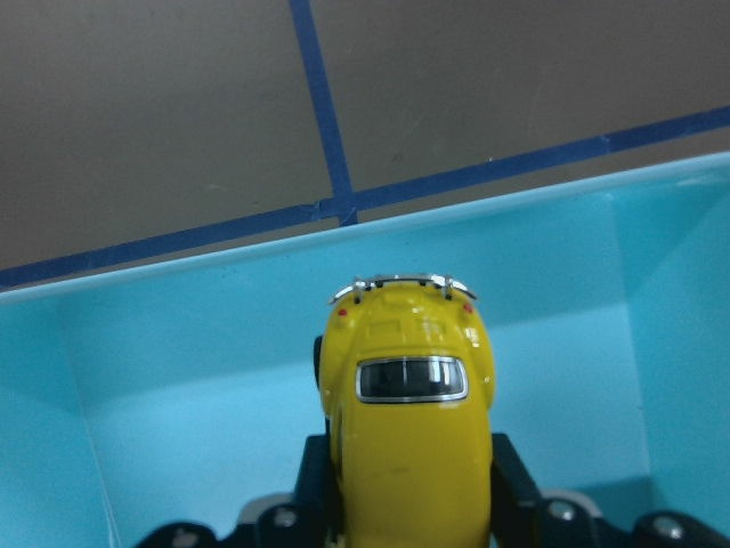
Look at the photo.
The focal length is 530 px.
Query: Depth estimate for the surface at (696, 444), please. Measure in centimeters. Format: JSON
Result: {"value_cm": 24.2}
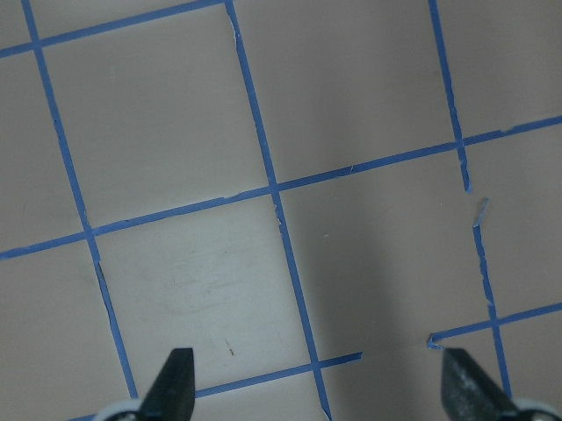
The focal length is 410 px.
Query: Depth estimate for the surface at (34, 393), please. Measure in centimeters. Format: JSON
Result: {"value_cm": 53.1}
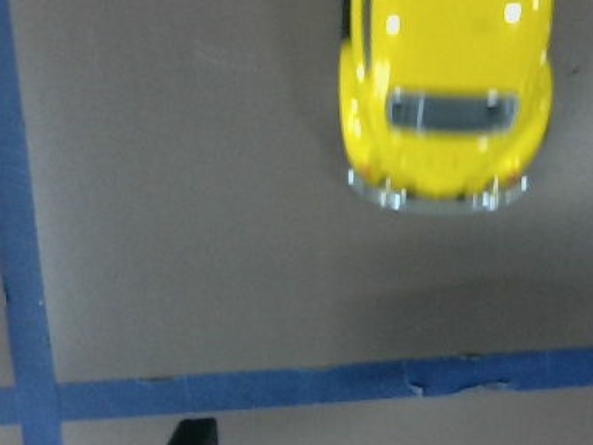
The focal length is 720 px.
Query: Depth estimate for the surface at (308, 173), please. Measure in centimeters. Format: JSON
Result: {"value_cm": 17.6}
